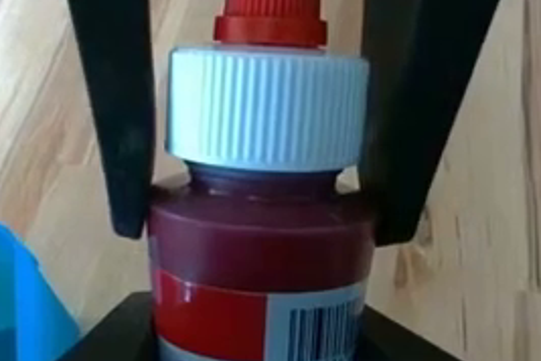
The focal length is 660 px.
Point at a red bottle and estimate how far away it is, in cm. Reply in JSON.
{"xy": [262, 234], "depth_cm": 8.4}
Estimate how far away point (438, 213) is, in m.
0.274
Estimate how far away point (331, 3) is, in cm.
35.3
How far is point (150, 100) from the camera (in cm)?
9.6
